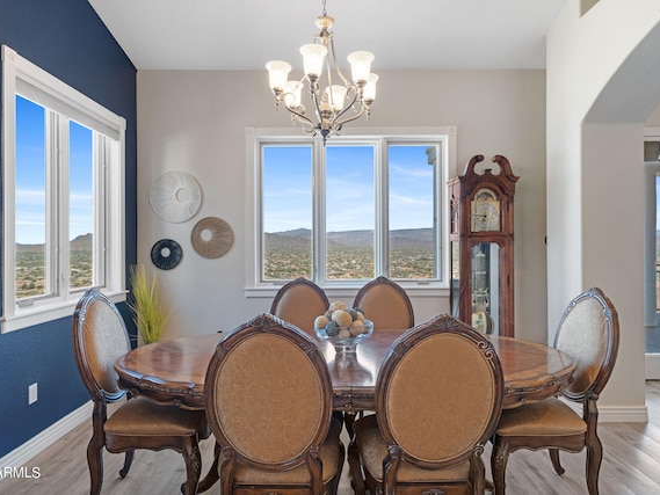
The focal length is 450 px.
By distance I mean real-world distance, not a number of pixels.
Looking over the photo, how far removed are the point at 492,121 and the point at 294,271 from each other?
2269 mm

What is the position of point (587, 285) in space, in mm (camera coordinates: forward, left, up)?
(3165, -1788, -266)

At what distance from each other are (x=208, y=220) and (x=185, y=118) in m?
0.95

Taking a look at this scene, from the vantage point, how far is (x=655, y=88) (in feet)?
9.27

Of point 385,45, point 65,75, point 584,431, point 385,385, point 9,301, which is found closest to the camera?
point 385,385

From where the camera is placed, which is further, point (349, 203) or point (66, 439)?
point (349, 203)

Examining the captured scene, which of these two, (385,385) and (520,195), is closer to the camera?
(385,385)

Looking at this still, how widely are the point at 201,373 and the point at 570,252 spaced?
8.97 ft

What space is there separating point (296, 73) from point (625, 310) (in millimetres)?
3252

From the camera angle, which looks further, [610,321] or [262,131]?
[262,131]

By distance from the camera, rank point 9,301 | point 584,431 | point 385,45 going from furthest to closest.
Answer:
1. point 385,45
2. point 9,301
3. point 584,431

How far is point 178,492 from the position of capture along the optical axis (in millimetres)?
2276

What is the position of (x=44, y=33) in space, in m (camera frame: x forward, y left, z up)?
(2.85, 1.79, 1.35)

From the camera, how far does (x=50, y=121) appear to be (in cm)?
307

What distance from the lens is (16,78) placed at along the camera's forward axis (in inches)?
102

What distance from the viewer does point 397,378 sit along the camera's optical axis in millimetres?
1527

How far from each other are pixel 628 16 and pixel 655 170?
6.91ft

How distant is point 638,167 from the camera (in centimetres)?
316

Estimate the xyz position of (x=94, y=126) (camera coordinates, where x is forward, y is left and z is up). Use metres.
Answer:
(3.45, 1.79, 0.92)

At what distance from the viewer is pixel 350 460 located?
81.4 inches

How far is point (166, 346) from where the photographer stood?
240 cm

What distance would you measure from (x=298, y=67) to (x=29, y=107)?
7.04 ft

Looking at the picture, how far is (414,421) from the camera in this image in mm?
1546
